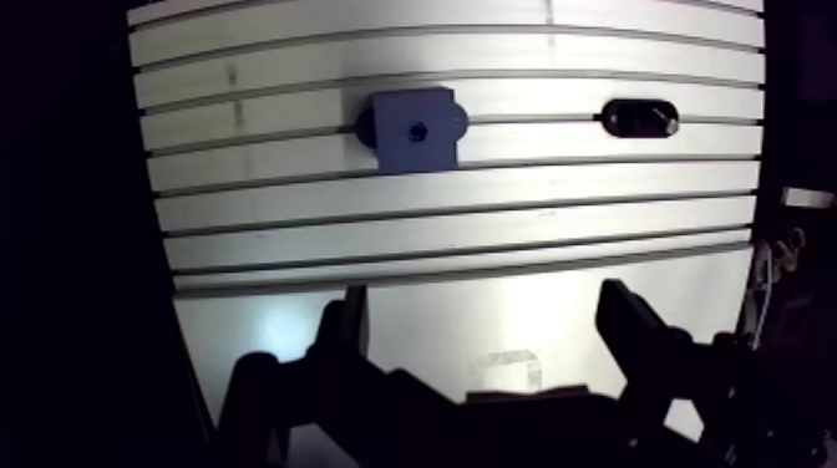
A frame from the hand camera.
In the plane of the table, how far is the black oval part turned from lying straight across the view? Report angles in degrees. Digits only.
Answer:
5
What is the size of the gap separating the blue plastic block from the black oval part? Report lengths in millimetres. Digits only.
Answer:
157
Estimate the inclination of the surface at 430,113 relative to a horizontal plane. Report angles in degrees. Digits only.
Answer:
1
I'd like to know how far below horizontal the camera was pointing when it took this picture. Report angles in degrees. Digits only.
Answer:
71
